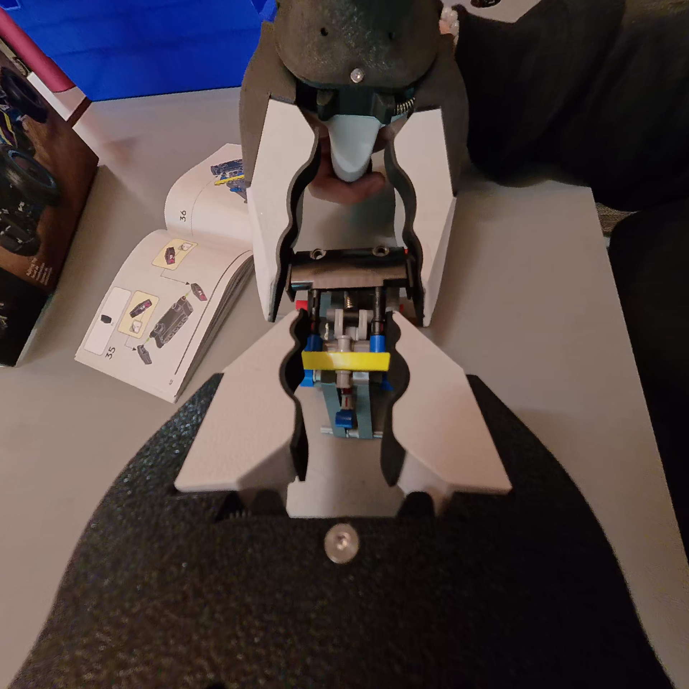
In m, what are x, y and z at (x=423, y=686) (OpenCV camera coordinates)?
(0.010, 0.043, 0.037)

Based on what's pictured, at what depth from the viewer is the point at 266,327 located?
0.217 m

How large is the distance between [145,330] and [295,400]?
0.196 m

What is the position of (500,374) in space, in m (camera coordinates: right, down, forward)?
(0.097, 0.019, 0.180)

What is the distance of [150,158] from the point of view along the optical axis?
1.073 feet

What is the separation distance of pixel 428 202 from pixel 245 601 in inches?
6.06

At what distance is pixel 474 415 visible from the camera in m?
0.080

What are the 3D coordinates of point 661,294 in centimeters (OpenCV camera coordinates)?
(20.2, -3.2, 18.4)

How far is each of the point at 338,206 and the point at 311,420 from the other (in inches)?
7.37

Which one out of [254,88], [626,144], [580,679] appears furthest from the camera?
[626,144]

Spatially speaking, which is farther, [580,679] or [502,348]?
[502,348]

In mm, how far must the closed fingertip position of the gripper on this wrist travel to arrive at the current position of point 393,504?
107

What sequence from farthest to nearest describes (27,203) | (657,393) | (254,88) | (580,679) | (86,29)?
(86,29) > (27,203) > (657,393) > (254,88) > (580,679)

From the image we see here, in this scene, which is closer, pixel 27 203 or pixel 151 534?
pixel 151 534

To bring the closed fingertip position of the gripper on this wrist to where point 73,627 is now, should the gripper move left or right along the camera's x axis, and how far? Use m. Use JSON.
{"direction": "left", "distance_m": 0.041}

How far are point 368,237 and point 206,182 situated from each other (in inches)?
6.35

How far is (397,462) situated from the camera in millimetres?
71

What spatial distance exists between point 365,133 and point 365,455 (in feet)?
0.593

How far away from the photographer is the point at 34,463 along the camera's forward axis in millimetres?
199

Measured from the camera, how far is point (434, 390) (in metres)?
0.088

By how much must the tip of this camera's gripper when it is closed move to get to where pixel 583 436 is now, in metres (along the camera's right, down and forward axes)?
(0.132, 0.065, 0.007)

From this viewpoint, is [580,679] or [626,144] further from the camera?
[626,144]

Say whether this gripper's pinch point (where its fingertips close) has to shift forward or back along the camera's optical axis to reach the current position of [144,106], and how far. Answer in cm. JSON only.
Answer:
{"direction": "forward", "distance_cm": 22.3}

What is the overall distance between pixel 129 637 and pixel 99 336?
25.4cm

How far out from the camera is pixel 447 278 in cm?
21.2

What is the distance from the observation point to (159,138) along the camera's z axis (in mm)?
341

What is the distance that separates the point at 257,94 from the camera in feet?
0.436
